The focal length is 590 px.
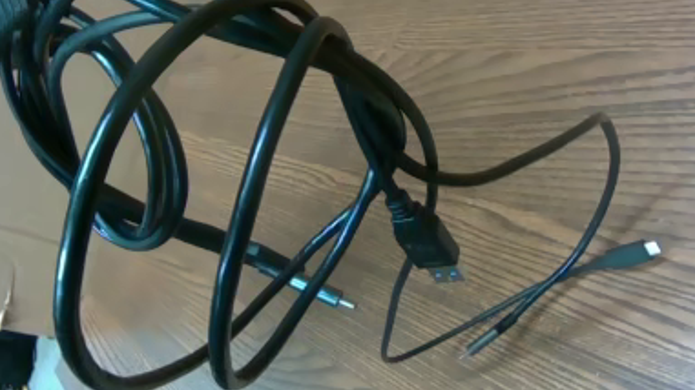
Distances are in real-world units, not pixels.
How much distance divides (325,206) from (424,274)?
0.146 metres

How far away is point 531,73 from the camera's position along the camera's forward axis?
446 millimetres

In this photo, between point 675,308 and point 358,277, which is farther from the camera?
point 358,277

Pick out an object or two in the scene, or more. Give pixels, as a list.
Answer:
- looped cables (225,179)

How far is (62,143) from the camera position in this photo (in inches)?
7.70

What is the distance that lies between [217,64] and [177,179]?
2.311 ft

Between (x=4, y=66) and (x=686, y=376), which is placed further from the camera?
(x=686, y=376)

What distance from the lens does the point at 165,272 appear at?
0.763 meters

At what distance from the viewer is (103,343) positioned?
32.80 inches

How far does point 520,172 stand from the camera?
42.4cm

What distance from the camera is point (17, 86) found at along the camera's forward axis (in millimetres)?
189

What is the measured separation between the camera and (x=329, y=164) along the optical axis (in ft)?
1.927

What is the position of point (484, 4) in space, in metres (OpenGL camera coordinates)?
(0.114, 0.160, -0.505)

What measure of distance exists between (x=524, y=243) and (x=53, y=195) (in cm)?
75.9

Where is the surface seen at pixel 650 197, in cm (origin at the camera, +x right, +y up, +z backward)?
(17.8, -0.2, -35.4)

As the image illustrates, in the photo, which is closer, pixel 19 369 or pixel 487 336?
pixel 487 336

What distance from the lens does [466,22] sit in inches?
20.23
